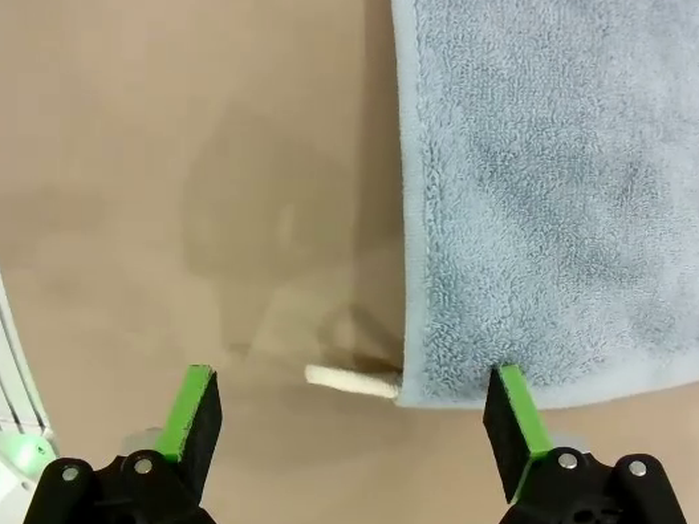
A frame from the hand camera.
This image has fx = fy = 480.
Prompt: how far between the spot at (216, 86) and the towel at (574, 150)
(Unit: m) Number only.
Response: 0.110

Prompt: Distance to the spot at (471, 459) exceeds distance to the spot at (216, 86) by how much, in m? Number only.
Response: 0.046

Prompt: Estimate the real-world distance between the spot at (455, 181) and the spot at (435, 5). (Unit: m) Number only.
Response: 0.052

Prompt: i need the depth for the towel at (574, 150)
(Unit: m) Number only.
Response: 0.136

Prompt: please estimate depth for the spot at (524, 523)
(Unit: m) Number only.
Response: 0.076

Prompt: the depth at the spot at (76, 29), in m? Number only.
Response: 0.121

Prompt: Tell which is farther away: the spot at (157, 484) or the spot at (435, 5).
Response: spot at (435, 5)

